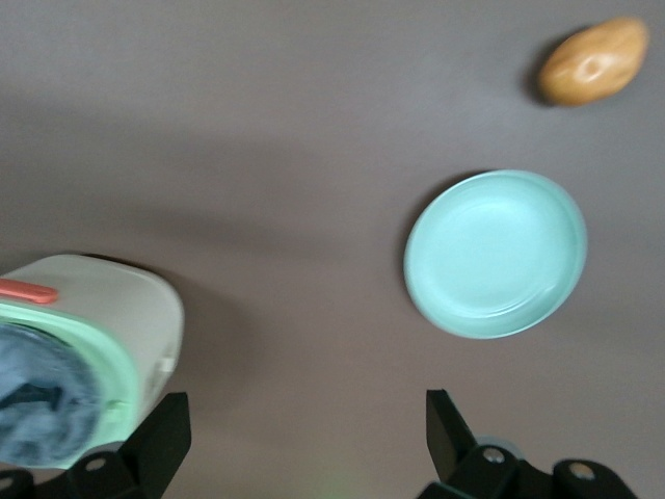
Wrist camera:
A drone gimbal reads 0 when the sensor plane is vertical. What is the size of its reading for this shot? 73°
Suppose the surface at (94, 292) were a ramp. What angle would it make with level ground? 85°
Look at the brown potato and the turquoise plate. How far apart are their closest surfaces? 7.1cm
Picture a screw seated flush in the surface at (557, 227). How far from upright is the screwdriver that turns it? 19°
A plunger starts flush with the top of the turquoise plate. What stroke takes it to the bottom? 1.5cm
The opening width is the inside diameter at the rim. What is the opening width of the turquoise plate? 19.0cm
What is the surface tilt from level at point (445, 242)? 5°
